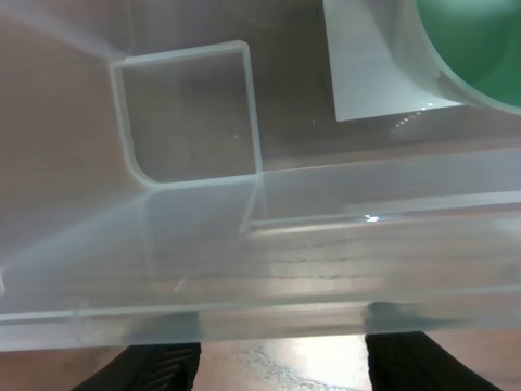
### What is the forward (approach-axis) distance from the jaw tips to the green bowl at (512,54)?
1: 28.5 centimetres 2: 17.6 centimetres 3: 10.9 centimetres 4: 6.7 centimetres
3

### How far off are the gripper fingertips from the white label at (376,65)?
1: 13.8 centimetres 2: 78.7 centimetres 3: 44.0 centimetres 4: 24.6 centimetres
1

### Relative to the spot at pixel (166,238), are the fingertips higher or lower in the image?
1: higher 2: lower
2

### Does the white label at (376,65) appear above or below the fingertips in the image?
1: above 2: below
1

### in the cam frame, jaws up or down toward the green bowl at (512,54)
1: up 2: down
1

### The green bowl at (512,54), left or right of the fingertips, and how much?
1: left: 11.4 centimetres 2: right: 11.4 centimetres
2

